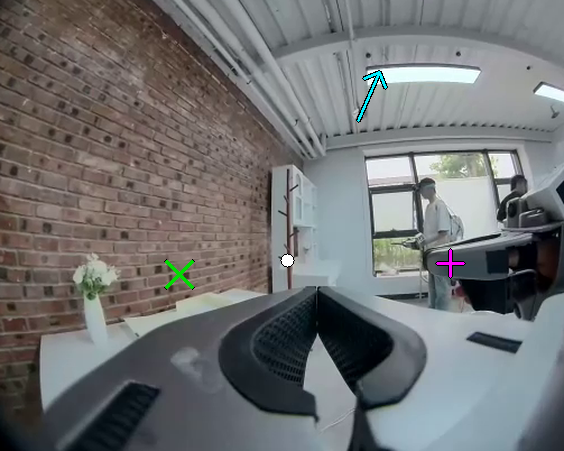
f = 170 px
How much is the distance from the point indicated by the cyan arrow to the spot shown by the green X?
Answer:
The spot shown by the green X lies at a distance from the point indicated by the cyan arrow of about 2.152 m.
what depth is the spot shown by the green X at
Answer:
The spot shown by the green X is at a depth of 0.949 m.
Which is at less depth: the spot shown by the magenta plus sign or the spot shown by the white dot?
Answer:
Of the spot shown by the magenta plus sign and the spot shown by the white dot, the camera is closer to the spot shown by the magenta plus sign.
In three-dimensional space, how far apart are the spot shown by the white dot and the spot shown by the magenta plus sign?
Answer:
The estimated distance from the spot shown by the magenta plus sign to the spot shown by the white dot is 1.302 m.
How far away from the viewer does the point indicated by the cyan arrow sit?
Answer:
The point indicated by the cyan arrow is at a depth of 0.969 m.
